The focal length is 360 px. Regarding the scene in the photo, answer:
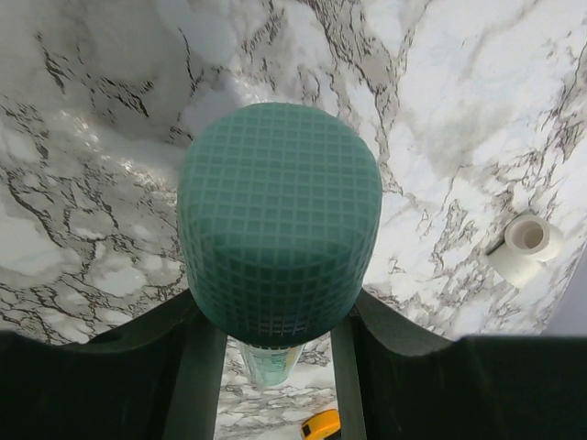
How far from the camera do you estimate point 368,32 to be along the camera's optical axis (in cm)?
13.4

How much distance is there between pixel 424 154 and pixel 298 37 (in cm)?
10.2

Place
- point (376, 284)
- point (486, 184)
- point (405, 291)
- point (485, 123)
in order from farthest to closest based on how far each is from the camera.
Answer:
point (405, 291) > point (376, 284) > point (486, 184) > point (485, 123)

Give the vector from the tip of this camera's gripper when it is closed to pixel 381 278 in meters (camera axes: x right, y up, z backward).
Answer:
(0.072, -0.023, -0.130)

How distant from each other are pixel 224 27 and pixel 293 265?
86mm

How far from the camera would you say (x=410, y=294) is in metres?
0.32

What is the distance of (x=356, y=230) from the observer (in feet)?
0.24

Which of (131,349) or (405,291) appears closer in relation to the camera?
(131,349)

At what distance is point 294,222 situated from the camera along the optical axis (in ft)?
0.23

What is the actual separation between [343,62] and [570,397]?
0.436ft

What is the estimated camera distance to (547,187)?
0.924 feet

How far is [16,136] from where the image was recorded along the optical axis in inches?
4.43

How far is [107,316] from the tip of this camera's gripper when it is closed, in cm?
10.6

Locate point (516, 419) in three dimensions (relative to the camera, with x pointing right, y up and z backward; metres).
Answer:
(0.018, -0.016, -0.029)

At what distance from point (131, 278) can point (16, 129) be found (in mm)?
86

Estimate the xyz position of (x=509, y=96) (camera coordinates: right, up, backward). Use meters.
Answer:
(0.114, 0.068, -0.190)

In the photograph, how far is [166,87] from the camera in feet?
0.39

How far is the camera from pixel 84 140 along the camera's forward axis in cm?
12.1

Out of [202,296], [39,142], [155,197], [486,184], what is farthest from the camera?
[486,184]

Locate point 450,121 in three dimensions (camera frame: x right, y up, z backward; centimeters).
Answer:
(8.0, 5.3, -18.5)

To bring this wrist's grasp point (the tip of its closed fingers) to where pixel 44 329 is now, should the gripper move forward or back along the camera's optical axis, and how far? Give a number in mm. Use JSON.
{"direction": "forward", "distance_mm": 28}

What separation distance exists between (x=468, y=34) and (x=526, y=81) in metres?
0.06

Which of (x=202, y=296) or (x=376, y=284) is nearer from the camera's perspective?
(x=202, y=296)

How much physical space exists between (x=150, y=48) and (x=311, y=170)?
0.07 m

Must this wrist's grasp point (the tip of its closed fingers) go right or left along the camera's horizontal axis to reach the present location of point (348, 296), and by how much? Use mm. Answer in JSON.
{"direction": "right", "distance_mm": 19}

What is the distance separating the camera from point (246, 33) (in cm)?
11.7
